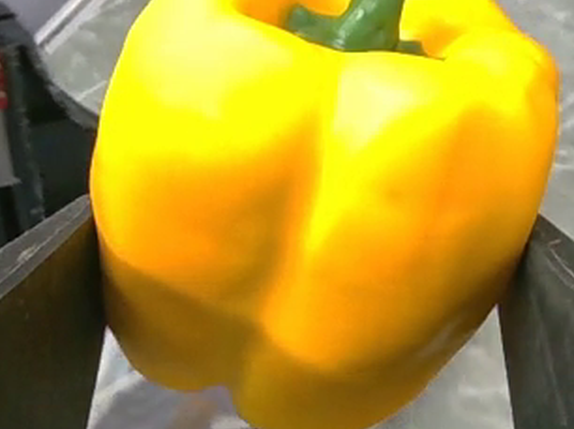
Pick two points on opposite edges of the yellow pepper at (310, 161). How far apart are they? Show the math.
Real span ≈ 6.2 cm
Edge pixels: (109, 91), (525, 237)
Span in the image = √((525 - 109)² + (237 - 91)²) = 441 px
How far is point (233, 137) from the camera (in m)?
0.103
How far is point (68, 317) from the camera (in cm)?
12.1
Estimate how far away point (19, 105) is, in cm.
27.6
